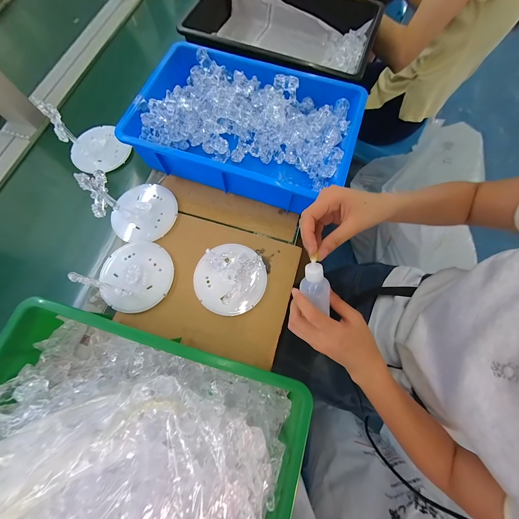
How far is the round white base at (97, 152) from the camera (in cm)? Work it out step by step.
Opposite edges: (70, 149), (131, 149)
Actual span ≈ 13.6 cm
Span in pixels = 131 - 70 = 61 px
Focal length ≈ 220 px
Depth = focal length × actual span / span in pixels = 220 × 13.6 / 61 = 49.0 cm
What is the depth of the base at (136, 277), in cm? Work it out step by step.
Opposite edges: (98, 277), (174, 277)
Actual span ≈ 13.7 cm
Span in pixels = 174 - 98 = 76 px
Depth = focal length × actual span / span in pixels = 220 × 13.7 / 76 = 39.7 cm
